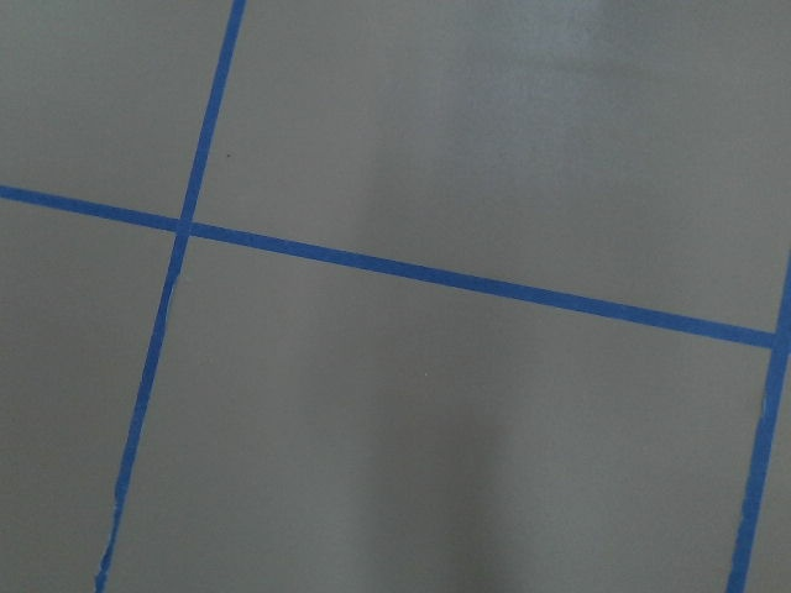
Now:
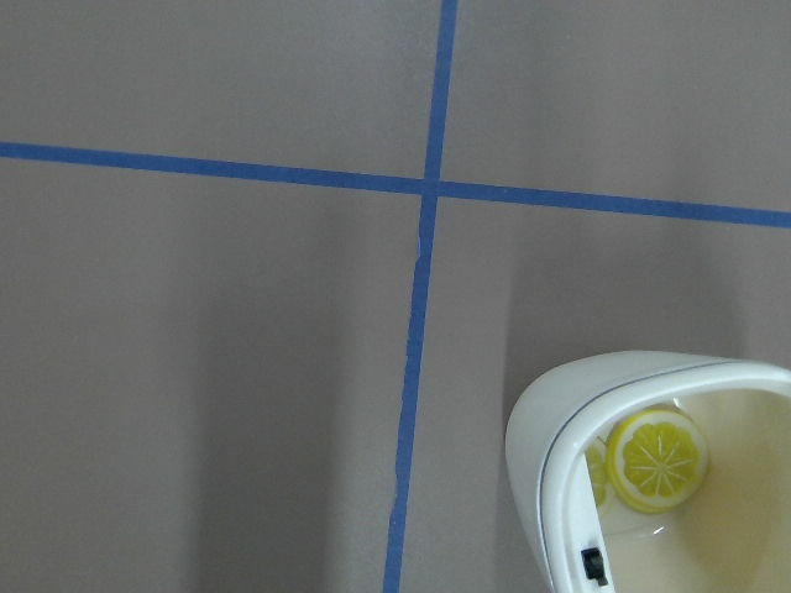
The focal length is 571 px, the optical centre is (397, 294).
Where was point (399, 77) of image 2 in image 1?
[756, 225]
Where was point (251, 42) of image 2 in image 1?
[600, 177]
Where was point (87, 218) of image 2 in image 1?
[419, 332]
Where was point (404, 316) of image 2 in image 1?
[742, 475]
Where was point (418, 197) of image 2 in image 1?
[768, 351]
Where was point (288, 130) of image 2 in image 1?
[631, 268]
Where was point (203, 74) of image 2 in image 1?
[547, 205]
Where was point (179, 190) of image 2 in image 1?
[513, 316]
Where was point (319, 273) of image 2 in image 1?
[652, 417]
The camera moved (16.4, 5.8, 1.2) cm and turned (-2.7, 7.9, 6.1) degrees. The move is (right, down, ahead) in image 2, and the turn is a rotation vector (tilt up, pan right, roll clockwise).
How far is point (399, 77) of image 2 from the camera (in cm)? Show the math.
Match in image 1: (756, 225)
Lens distortion: small
Without the rotation = (756, 225) rotated by (2.7, -7.9, -6.1) degrees = (647, 172)
Shift in x = 647 - 399 = 248 px
Pixels from centre = 647 - 397 = 250 px
Depth = (focal length · move right - pixels from centre · move ahead) / shift = (571 · 16.4 - 250 · 1.2) / 248 = (9364.4 - 300) / 248 = 9064.4 / 248 = 36.5 cm
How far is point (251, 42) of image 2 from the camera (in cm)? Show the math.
Match in image 1: (600, 177)
Lens distortion: small
Without the rotation = (600, 177) rotated by (2.7, -7.9, -6.1) degrees = (502, 137)
Shift in x = 502 - 251 = 251 px
Pixels from centre = 502 - 397 = 105 px
Depth = (focal length · move right - pixels from centre · move ahead) / shift = (571 · 16.4 - 105 · 1.2) / 251 = (9364.4 - 126) / 251 = 9238.4 / 251 = 36.8 cm
